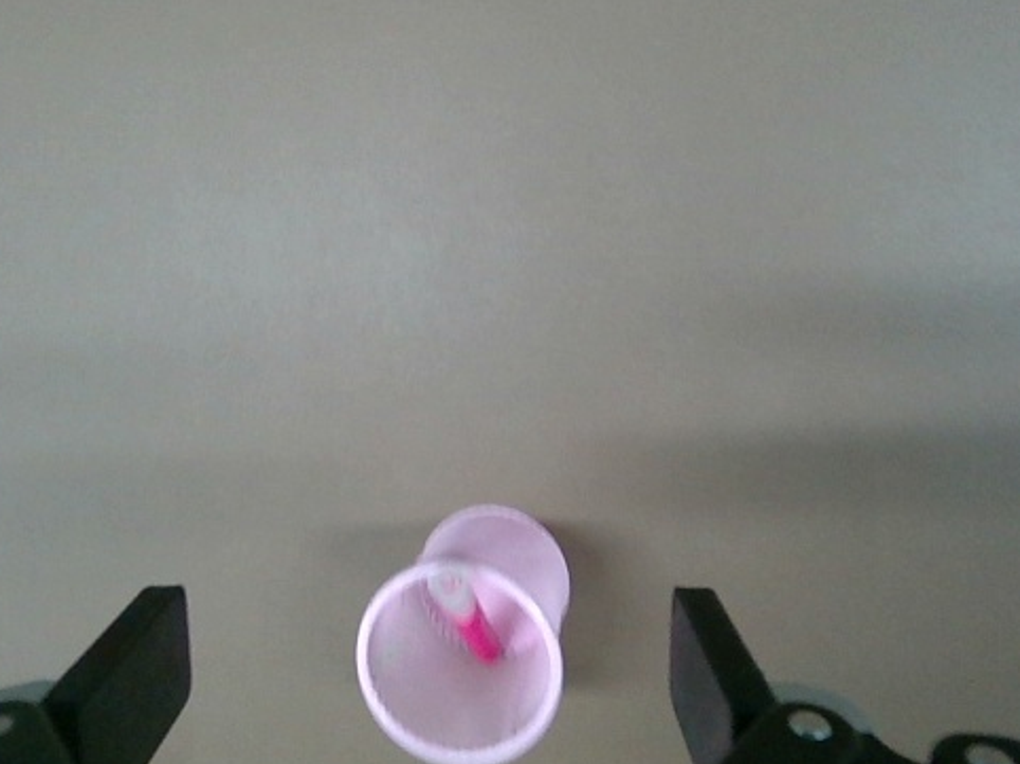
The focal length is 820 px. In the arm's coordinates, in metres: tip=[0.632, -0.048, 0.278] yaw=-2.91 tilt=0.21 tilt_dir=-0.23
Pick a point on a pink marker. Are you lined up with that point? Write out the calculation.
Pink marker: at (477, 625)
Spot straight below the gripper: (561, 445)
Offset right in the picture ~ -0.042 m
Offset up in the picture ~ -0.089 m
Picture right, in the arm's axes = (cos(yaw), sin(yaw)) = (cos(-2.91), sin(-2.91)) = (-0.973, -0.230)
Picture up, in the arm's axes = (-sin(yaw), cos(yaw)) = (0.230, -0.973)
Move = offset right * picture right + offset up * picture up = -0.042 * (-0.973, -0.230) + (-0.089) * (0.230, -0.973) = (0.020, 0.096) m
New position = tip + move = (0.632, -0.048) + (0.020, 0.096) = (0.652, 0.048) m
Length of the move = sqrt(0.020**2 + 0.096**2) = 0.098 m
Lined up (within 0.02 m)? 0.098 >= 0.02, so no
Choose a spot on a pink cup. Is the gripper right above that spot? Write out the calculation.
Pink cup: at (460, 663)
Spot straight below the gripper: (561, 445)
Offset right in the picture ~ -0.052 m
Offset up in the picture ~ -0.112 m
Picture right, in the arm's axes = (cos(yaw), sin(yaw)) = (cos(-2.91), sin(-2.91)) = (-0.973, -0.230)
Picture up, in the arm's axes = (-sin(yaw), cos(yaw)) = (0.230, -0.973)
Move = offset right * picture right + offset up * picture up = -0.052 * (-0.973, -0.230) + (-0.112) * (0.230, -0.973) = (0.025, 0.121) m
New position = tip + move = (0.632, -0.048) + (0.025, 0.121) = (0.657, 0.073) m
Length of the move = sqrt(0.025**2 + 0.121**2) = 0.124 m
Lined up (within 0.02 m)? 0.124 >= 0.02, so no
